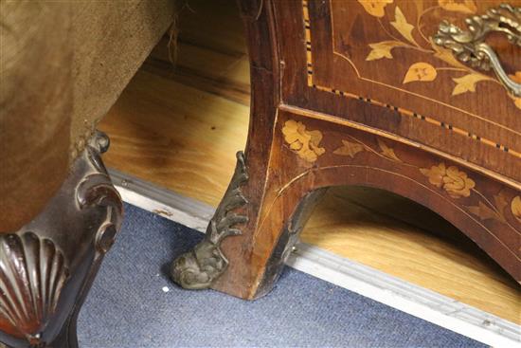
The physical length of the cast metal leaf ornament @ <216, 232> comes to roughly 0.13 metres.
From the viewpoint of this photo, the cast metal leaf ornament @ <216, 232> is 1.36 metres away.
